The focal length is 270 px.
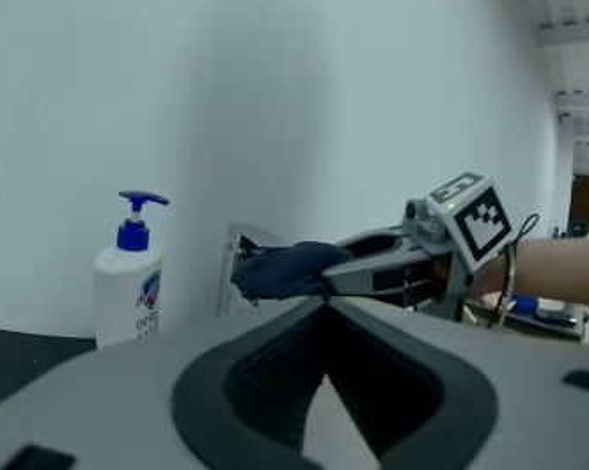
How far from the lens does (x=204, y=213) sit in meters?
0.369

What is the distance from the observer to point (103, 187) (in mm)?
291

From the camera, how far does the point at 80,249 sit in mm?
297

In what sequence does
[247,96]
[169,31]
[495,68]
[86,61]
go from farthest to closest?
1. [495,68]
2. [247,96]
3. [169,31]
4. [86,61]

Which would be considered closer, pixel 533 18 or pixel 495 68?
pixel 495 68

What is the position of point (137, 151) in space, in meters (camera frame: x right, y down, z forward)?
(-0.197, -0.094, 0.299)

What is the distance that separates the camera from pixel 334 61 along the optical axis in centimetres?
40.6

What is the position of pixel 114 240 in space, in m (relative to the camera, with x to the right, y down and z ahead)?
(-0.226, 0.016, 0.316)

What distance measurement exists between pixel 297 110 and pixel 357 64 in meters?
0.177

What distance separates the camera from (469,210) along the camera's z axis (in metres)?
0.211

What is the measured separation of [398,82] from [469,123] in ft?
1.419

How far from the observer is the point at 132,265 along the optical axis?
236 mm

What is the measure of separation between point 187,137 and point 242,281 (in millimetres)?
205

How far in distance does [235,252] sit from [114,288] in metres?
0.137

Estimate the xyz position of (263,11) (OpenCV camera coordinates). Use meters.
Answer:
(-0.056, -0.334, 0.315)

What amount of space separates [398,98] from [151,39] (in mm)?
501

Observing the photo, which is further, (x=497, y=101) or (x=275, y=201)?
(x=497, y=101)

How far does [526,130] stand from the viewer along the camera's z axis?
48.17 inches

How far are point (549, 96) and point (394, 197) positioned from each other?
2.870m

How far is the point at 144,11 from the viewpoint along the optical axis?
0.240 meters

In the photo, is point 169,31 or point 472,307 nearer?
point 169,31

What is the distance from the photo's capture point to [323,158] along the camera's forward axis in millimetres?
450

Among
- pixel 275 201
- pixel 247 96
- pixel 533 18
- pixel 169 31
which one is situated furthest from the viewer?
pixel 533 18
